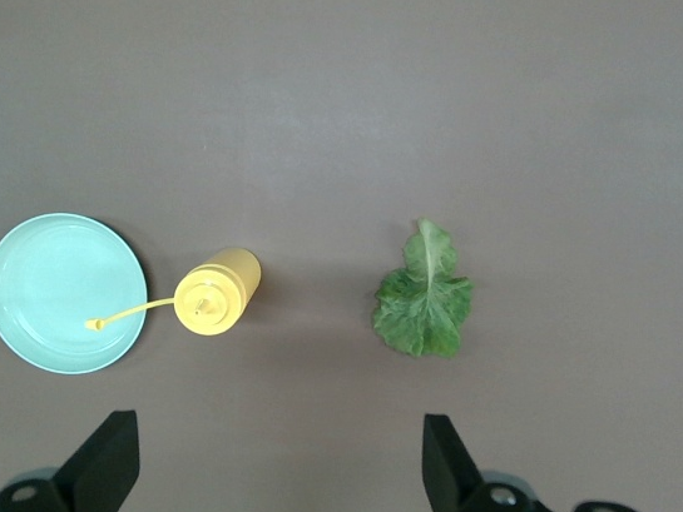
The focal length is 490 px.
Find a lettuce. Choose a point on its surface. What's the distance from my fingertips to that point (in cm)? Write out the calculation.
Where the fingertips would meet: at (285, 426), depth ≈ 16.4 cm
Lettuce: at (421, 304), depth ≈ 58.4 cm
Forward = object depth − fingertip depth = 58.4 − 16.4 = 42.0 cm
Right of the fingertips ≈ 13.6 cm
Down from the fingertips ≈ 0.6 cm
Straight-line distance = √(forward² + right² + down²) = √(42.0² + 13.6² + 0.6²) = 44.2 cm
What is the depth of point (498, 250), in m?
0.591
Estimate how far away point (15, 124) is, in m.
0.583
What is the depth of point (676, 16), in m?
0.553
